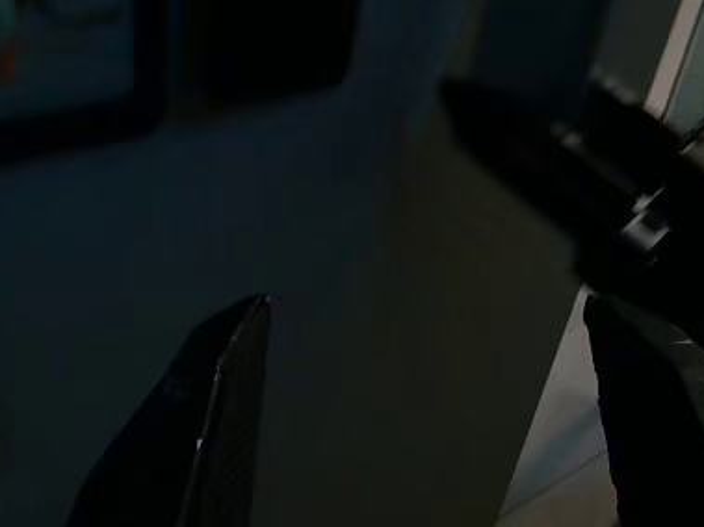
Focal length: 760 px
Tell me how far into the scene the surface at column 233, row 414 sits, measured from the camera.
Depth: 8.7 centimetres.

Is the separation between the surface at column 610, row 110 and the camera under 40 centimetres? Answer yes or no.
yes

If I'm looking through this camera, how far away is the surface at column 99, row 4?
I'd estimate 18.0 centimetres.

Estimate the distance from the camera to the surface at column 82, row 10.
Roughly 17.8 centimetres from the viewpoint.

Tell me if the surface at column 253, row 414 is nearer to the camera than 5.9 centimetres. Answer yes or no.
no

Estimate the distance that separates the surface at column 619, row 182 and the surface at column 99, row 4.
Just about 14.6 centimetres.

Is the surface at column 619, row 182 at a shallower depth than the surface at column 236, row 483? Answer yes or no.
no

